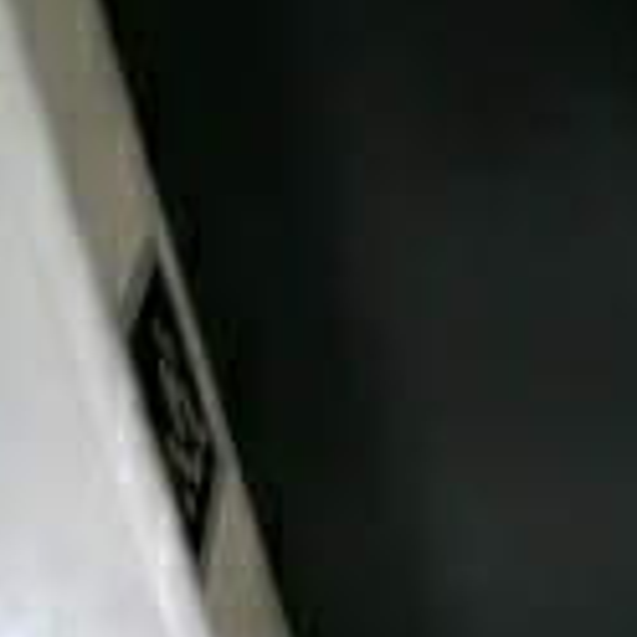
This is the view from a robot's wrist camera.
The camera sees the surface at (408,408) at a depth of 0.134 meters.
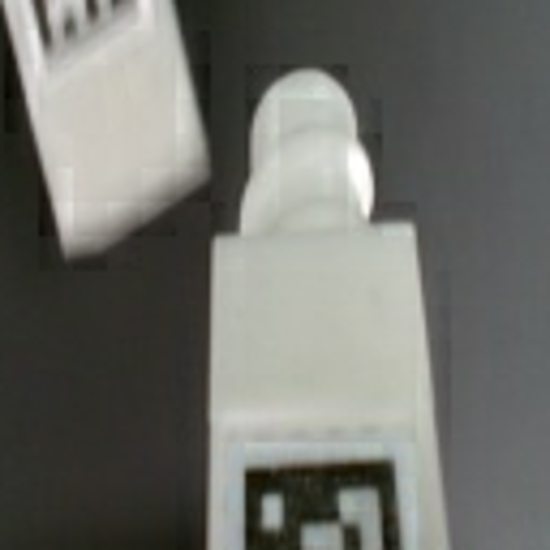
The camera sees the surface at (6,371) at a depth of 0.166 meters.
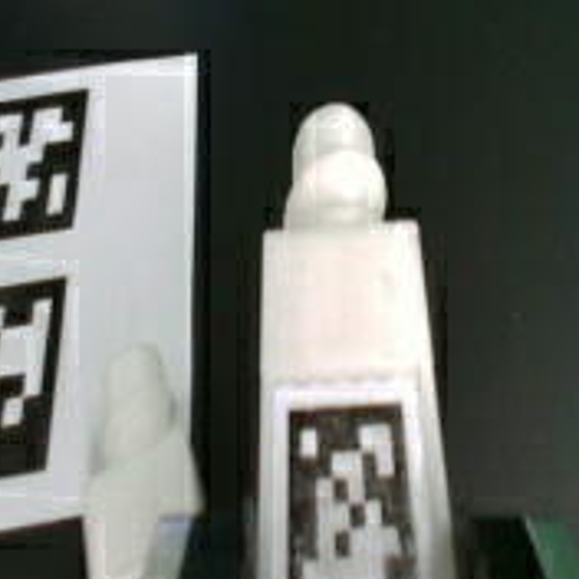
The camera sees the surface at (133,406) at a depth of 0.165 meters.
